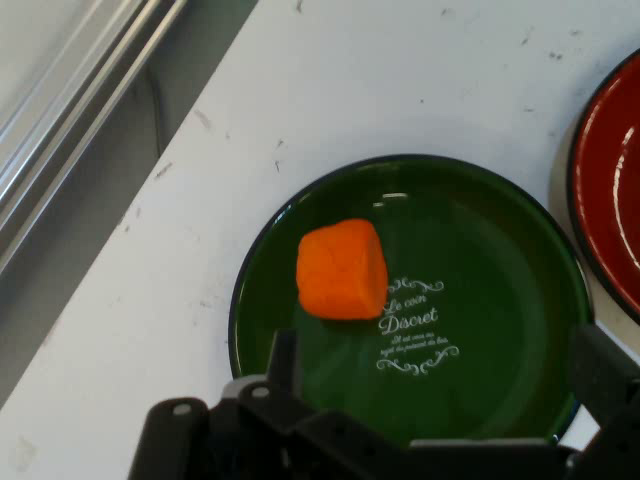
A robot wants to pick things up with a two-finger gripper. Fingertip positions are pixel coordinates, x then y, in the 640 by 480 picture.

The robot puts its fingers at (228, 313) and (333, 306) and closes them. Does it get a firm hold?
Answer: No

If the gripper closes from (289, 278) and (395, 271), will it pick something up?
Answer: Yes

